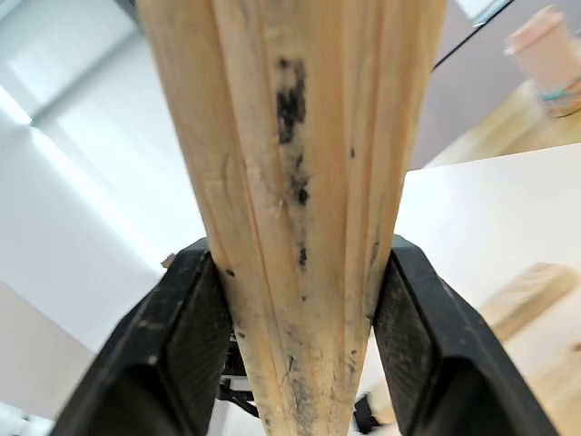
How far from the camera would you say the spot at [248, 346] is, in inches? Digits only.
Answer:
3.3
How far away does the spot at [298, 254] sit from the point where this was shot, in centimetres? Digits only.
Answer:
6.3
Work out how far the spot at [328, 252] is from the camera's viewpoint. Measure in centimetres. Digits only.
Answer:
6.2
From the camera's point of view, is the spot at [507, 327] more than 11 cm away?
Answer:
Yes
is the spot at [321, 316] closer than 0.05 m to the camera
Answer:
No
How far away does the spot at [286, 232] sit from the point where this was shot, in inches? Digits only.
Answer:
2.4
